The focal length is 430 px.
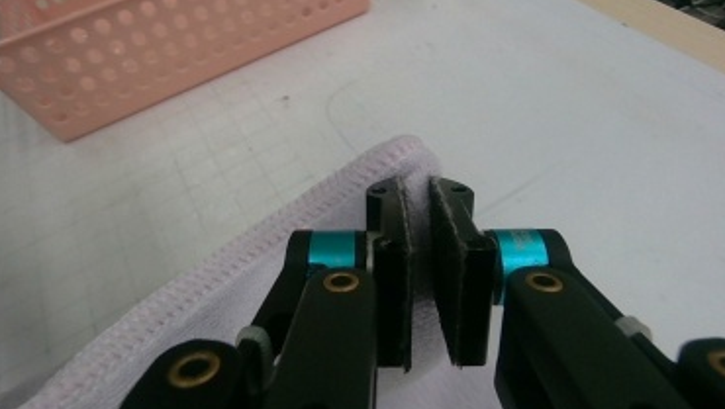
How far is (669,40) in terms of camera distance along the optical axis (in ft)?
1.015

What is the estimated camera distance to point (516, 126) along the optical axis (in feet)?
0.884

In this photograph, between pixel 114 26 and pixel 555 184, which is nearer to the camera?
pixel 555 184

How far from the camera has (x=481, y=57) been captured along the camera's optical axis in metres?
0.315

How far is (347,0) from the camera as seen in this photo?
34.7 cm

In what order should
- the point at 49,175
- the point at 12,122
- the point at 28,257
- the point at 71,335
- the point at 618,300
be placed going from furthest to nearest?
the point at 12,122 > the point at 49,175 > the point at 28,257 > the point at 71,335 > the point at 618,300

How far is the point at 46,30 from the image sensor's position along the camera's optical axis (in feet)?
0.843

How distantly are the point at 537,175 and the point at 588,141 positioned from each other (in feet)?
0.138

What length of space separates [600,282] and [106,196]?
29.7 centimetres

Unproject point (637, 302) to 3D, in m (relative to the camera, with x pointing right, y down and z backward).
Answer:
(0.129, 0.046, -0.196)

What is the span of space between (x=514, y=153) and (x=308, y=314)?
22.5cm

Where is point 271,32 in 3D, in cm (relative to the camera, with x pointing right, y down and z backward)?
(-7.1, -13.5, -33.3)

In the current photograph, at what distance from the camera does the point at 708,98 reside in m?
0.262

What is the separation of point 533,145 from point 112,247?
26.2 centimetres

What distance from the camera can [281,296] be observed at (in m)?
0.074

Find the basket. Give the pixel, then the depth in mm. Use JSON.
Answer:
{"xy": [153, 44], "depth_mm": 296}

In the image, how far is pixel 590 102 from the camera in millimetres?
274

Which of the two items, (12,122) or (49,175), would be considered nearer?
(49,175)
